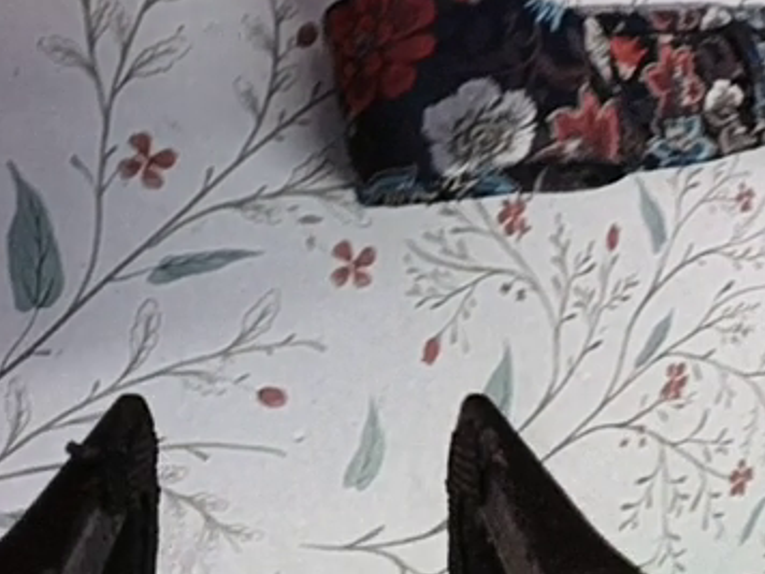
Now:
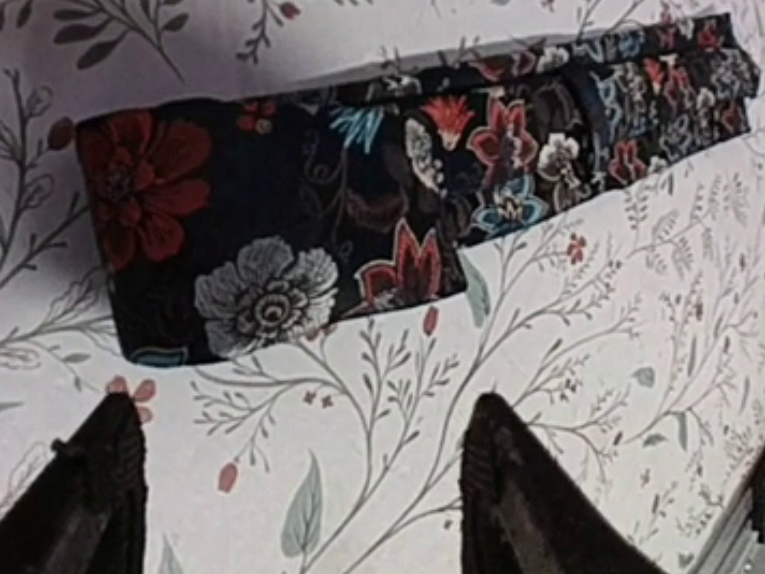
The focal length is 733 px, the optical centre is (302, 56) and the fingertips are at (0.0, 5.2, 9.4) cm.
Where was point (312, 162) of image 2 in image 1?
[513, 28]
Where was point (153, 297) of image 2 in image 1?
[390, 126]
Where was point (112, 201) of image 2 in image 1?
[357, 57]
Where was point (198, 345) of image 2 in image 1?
[425, 162]
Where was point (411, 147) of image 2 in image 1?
[590, 42]
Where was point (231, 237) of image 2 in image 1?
[451, 77]
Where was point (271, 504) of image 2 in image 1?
[467, 384]
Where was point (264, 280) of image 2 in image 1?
[478, 111]
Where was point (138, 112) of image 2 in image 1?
out of view
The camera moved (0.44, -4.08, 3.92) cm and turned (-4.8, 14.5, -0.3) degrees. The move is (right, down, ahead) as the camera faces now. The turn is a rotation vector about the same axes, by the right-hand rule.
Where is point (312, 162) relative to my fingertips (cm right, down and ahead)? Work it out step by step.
In image 1: (513, 28)
Lens distortion: small
With the camera's turn undone = (513, 28) rotated by (4.8, -14.5, 0.3) degrees = (323, -31)
Shift in y = -31 - 162 = -193 px
Pixels from centre = -31 - 56 = -87 px
Depth = (focal length * move down - pixels from centre * move ahead) / shift = (733 * (-4.08) - (-87) * 3.92) / (-193) = (-2990.64 - (-341.04)) / (-193) = -2649.6 / (-193) = 13.7 cm
Right of the camera = (x - centre x) * depth / focal length = (312 - 302) * 13.7 / 733 = 0.2 cm
Down from the camera = (y - centre y) * depth / focal length = (162 - 56) * 13.7 / 733 = 2.0 cm
Offset = (right, down, depth) - fingertips = (0.2, 2.0, 13.7) - (0.0, 5.2, 9.4) = (0.2, -3.2, 4.3) cm
Between the fingers? no
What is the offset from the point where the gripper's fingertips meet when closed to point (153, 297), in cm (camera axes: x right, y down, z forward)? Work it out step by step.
In image 1: (390, 126)
Lens distortion: small
With the camera's turn undone = (390, 126) rotated by (4.8, -14.5, 0.3) degrees = (203, 64)
Shift in y = 64 - 297 = -233 px
Pixels from centre = 64 - 56 = 8 px
Depth = (focal length * move down - pixels from centre * move ahead) / shift = (733 * (-4.08) - 8 * 3.92) / (-233) = (-2990.64 - 31.36) / (-233) = -3022 / (-233) = 13.0 cm
Right of the camera: about -2.8 cm
Down from the camera: about 4.5 cm
Offset = (right, down, depth) - fingertips = (-2.8, 4.5, 13.0) - (0.0, 5.2, 9.4) = (-2.8, -0.7, 3.6) cm
Between the fingers? no
